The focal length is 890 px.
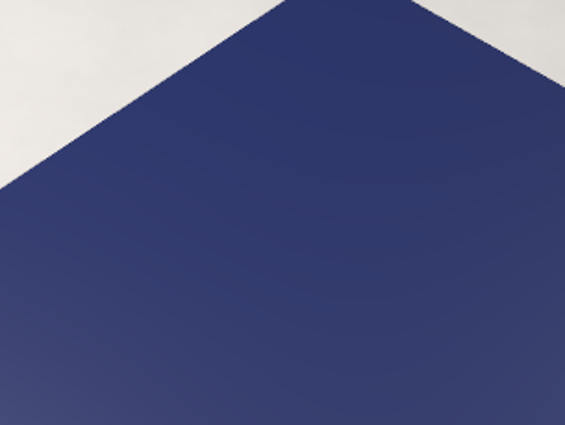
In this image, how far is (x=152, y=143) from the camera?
0.36m

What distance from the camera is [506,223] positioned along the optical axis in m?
0.36

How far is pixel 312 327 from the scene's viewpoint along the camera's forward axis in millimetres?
315

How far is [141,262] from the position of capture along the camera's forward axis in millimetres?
324

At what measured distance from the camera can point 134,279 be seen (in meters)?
0.32

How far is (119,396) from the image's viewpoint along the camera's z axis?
0.29 m

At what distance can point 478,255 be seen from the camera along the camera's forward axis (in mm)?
349

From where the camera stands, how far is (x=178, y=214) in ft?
1.12

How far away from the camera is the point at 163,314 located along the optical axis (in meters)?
0.31
